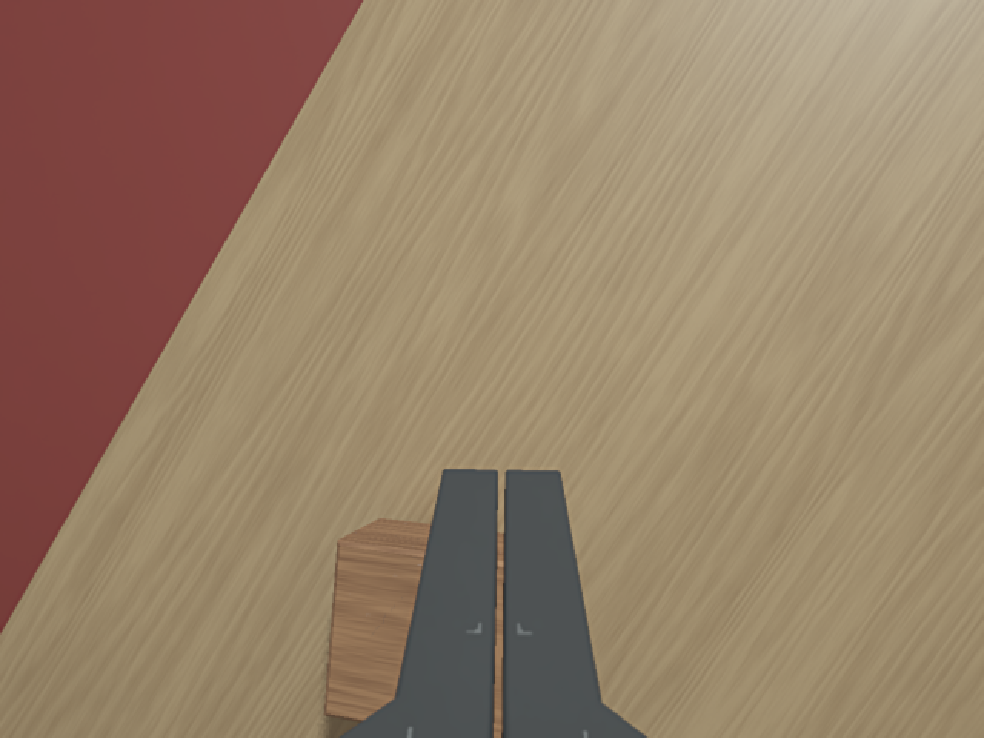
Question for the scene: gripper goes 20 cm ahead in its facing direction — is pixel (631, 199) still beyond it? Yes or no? no
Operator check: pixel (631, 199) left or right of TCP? right
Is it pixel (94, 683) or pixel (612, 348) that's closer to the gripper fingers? pixel (612, 348)
